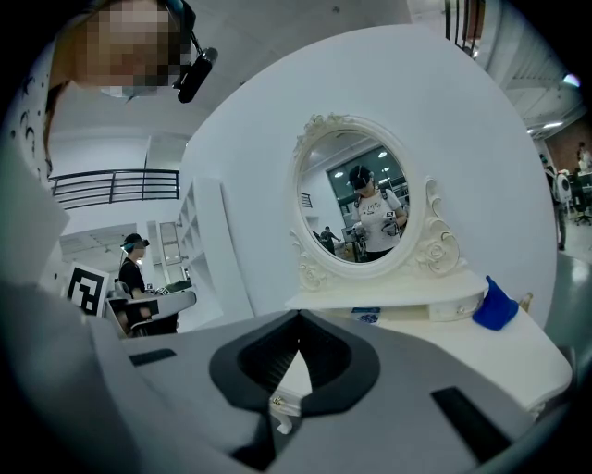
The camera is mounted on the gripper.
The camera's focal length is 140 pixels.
> Pixel (240, 253) or pixel (386, 281): which one is farther away from the camera?
(A) pixel (240, 253) (B) pixel (386, 281)
A
> Verify: pixel (175, 240) has smaller depth from the camera than pixel (355, 290).
(A) Yes (B) No
B
> Range to pixel (396, 137)?
(A) 16.3 cm (B) 35.9 cm (C) 7.4 cm (D) 3.4 cm
B
> How distant is pixel (355, 290) from pixel (314, 186)?
(A) 24.8 cm (B) 48.0 cm
B
> Determine whether pixel (314, 186) or pixel (275, 220) is closer to the camera.
(A) pixel (314, 186) (B) pixel (275, 220)
A
> Please estimate how far pixel (275, 220) lies from pixel (386, 281).
(A) 62.0 cm (B) 25.5 cm (C) 16.3 cm (D) 39.7 cm
A
> I'm wondering how far pixel (175, 240) is from pixel (396, 137).
(A) 76.9 cm (B) 229.6 cm (C) 132.9 cm
B
